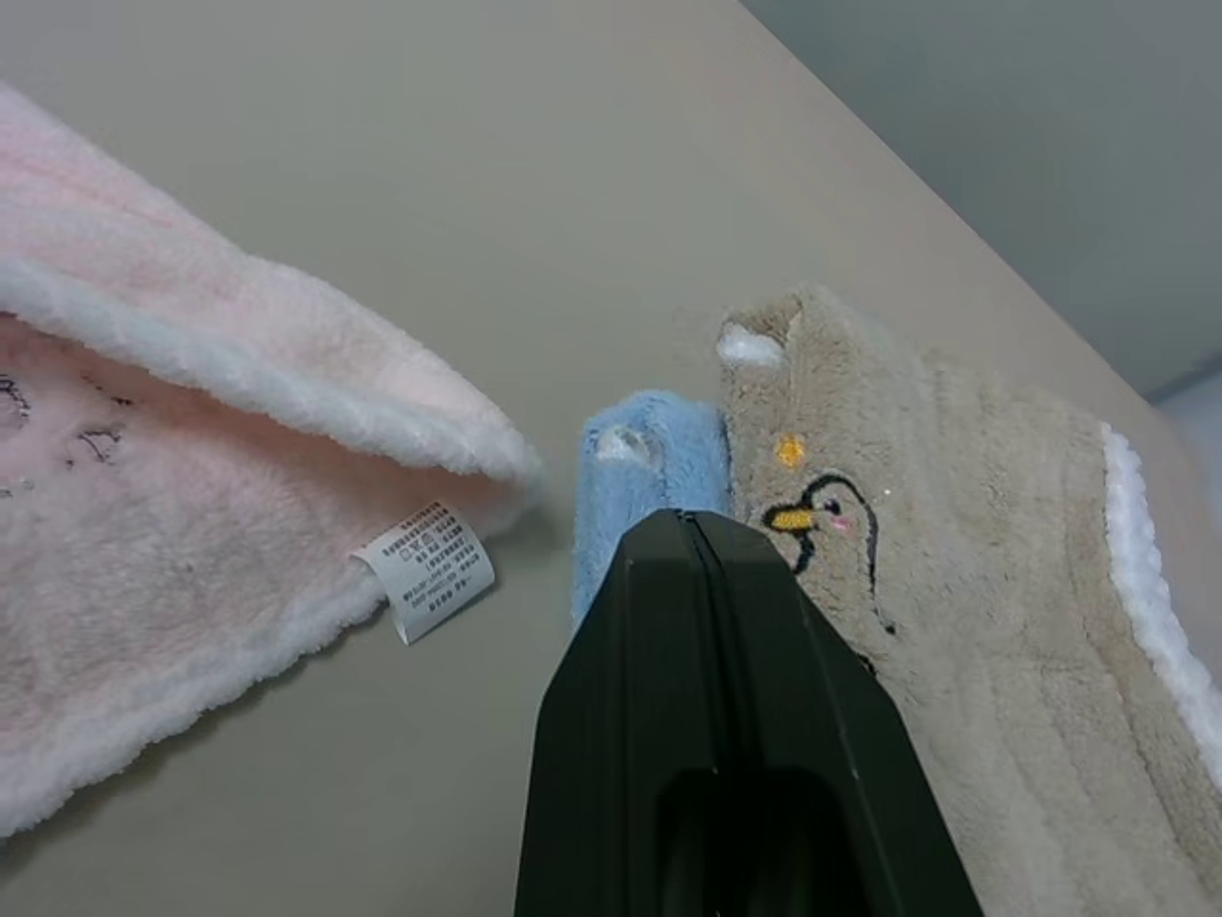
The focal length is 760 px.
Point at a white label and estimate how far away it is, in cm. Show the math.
Position in the image: (430, 562)
Edge pixels: (388, 594), (474, 536)
Size in the image = √((474 - 388)² + (594 - 536)²) = 104 px
True size ≈ 2.1 cm
Distance from the camera = focal length × true size / size in the image = 760 × 2.1 / 104 = 15.3 cm
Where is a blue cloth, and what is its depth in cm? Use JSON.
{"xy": [655, 453], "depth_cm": 14.7}
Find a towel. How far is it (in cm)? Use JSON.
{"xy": [218, 425], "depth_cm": 13.6}
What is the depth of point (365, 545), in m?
0.144
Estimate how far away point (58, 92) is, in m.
0.173
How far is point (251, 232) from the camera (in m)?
0.182
